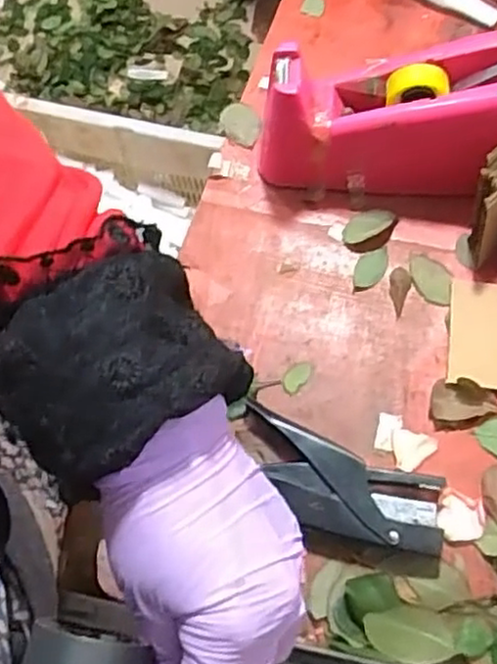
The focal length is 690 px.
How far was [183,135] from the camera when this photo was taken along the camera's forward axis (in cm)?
109.2

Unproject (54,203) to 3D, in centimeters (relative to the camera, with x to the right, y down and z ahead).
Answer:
(-8.0, -5.3, 28.4)

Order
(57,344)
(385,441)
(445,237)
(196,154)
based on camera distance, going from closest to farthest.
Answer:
(57,344) → (385,441) → (445,237) → (196,154)

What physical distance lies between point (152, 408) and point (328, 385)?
247 millimetres

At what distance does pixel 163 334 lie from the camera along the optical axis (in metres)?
0.264

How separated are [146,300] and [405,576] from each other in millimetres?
274

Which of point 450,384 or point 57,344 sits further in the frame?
point 450,384

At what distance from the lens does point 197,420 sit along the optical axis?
0.279 meters

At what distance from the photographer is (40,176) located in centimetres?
27.9

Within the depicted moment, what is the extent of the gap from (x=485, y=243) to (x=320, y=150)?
0.138 metres

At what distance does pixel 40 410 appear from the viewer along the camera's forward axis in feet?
0.861

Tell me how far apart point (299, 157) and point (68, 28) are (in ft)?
4.573

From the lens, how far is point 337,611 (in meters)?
0.425

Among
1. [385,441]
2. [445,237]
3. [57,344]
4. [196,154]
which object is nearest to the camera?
[57,344]

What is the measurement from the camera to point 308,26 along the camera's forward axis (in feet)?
1.981

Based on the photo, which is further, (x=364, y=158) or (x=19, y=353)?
(x=364, y=158)

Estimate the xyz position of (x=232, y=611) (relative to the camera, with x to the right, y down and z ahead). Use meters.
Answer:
(-0.006, 0.102, 0.262)

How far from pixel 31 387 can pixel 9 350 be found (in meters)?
0.016

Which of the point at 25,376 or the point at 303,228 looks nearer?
the point at 25,376

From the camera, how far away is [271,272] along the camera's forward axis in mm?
517

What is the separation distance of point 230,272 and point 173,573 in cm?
28.9

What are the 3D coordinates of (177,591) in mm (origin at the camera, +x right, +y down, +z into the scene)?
(-26, 95, 264)

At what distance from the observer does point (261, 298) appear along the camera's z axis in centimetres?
50.9
